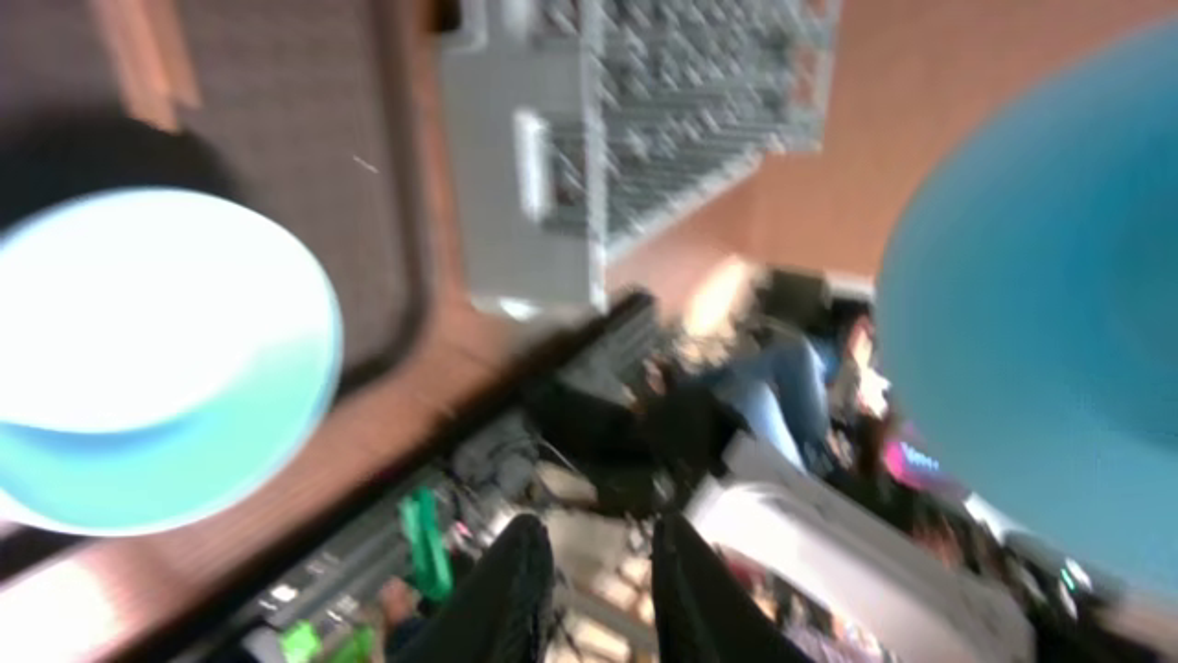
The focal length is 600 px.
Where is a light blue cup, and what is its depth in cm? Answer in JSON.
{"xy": [203, 279], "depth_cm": 24.2}
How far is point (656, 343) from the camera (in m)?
0.627
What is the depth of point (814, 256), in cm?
86.5
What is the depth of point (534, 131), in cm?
31.7
